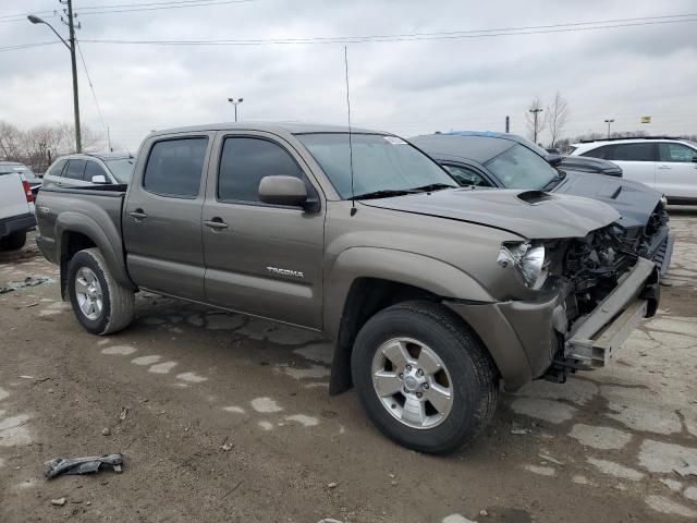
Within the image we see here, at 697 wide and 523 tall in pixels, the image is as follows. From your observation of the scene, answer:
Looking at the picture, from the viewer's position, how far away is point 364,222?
3.22 m

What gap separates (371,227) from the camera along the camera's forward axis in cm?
319

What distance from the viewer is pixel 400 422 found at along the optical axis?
3.14 m

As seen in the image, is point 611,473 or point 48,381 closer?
point 611,473

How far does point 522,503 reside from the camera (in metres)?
2.69

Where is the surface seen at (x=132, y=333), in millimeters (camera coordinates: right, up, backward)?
(-2011, -674, -5266)

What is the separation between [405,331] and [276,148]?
1590 millimetres

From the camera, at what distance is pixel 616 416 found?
349 cm

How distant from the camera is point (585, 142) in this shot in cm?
1389

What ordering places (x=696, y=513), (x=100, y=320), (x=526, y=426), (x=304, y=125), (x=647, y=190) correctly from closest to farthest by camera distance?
(x=696, y=513)
(x=526, y=426)
(x=304, y=125)
(x=100, y=320)
(x=647, y=190)

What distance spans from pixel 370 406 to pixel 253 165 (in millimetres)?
1823

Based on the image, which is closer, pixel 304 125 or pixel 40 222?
pixel 304 125

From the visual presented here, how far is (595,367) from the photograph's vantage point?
9.42ft

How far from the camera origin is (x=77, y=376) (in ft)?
14.1

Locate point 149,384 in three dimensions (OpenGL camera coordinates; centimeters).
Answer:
(-145, -89, -413)

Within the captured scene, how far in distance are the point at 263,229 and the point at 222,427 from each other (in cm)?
126

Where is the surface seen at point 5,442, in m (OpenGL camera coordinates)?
(-2.01, -1.07, -3.33)

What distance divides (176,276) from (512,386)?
103 inches

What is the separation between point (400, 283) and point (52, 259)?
13.5ft

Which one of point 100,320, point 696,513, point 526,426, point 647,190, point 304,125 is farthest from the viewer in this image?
point 647,190

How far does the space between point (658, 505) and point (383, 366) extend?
1.47 metres

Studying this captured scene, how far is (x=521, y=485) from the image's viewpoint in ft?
9.29

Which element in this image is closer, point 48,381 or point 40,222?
point 48,381
